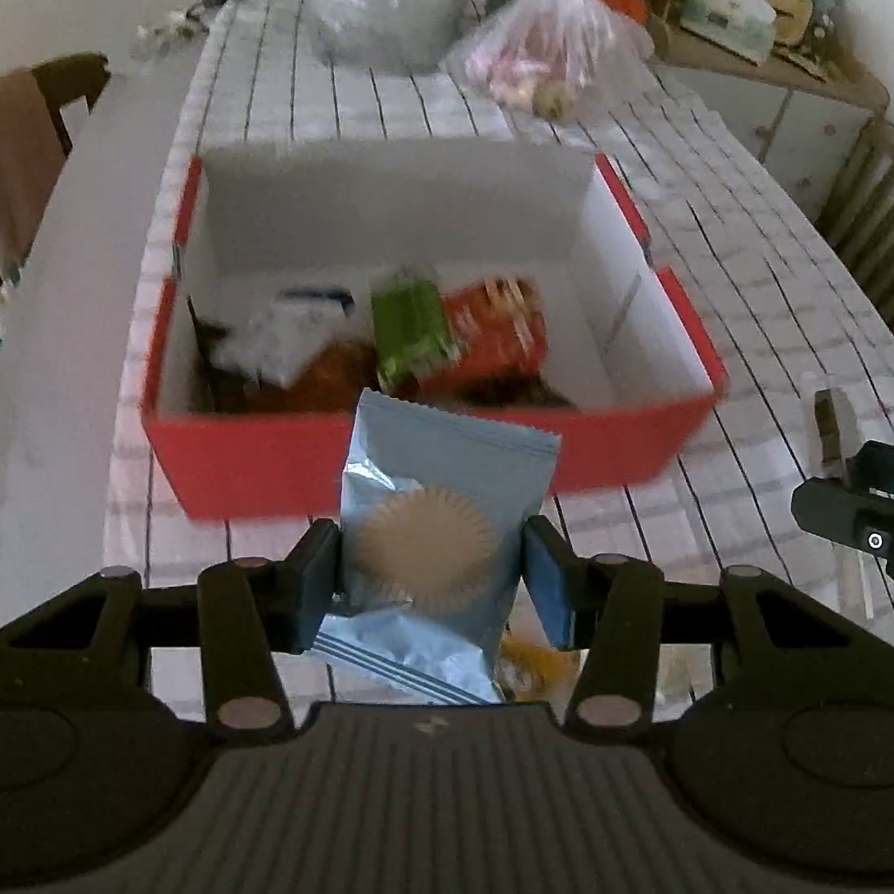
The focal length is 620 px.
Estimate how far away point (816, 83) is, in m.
0.902
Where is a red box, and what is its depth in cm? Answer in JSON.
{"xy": [281, 467], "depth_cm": 27.8}
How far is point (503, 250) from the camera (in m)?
0.471
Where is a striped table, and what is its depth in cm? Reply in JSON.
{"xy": [724, 300], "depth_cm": 48.8}
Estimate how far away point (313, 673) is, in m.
0.284
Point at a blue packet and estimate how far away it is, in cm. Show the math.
Position in the image: (438, 537)
Endpoints: (399, 687), (461, 414)
Size in the image = sqrt((461 - 399)^2 + (687 - 414)^2) = 280 px
Physical size: about 7.1 cm
Depth = focal length * physical size / size in the image = 620 * 7.1 / 280 = 15.7 cm
